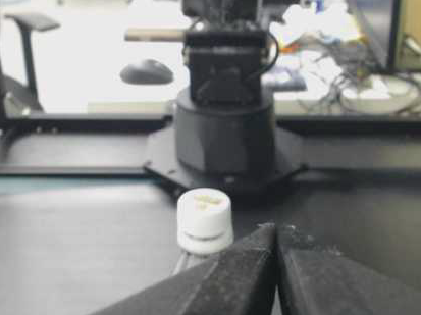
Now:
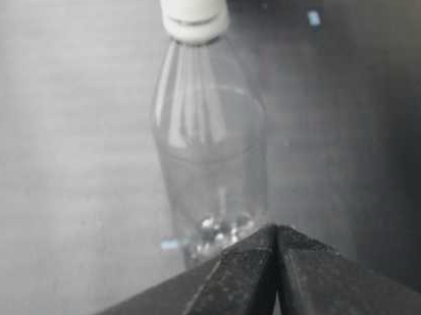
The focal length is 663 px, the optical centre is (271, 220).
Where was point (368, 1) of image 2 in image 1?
[350, 235]
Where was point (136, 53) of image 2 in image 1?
[140, 268]
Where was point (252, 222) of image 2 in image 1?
out of view
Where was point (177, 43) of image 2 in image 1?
[190, 252]
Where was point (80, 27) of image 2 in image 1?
[91, 242]
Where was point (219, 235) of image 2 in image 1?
out of view
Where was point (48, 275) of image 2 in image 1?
out of view
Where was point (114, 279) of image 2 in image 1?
out of view
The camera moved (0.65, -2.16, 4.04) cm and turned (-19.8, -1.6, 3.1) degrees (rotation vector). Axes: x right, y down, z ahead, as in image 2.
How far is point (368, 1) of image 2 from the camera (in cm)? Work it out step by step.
In image 1: (350, 235)
Lens distortion: small
Corrected for the turn = (350, 235) rotated by (19.8, 1.6, -3.1) degrees = (368, -7)
Shift in y = -7 - 1 = -8 px, too small to triangulate
Depth by eye ≈ 62.5 cm
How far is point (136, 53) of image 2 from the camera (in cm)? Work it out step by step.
In image 1: (140, 268)
Lens distortion: small
Corrected for the turn = (140, 268) rotated by (19.8, 1.6, -3.1) degrees = (152, 42)
Shift in x = 152 - 136 = 16 px
Pixels from centre = 152 - 271 = -119 px
Depth = (focal length · move right - pixels from centre · move ahead) / shift = (663 · 0.65 - (-119) · 4.04) / 16 = (430.95 - (-480.76)) / 16 = 911.71 / 16 = 57.0 cm
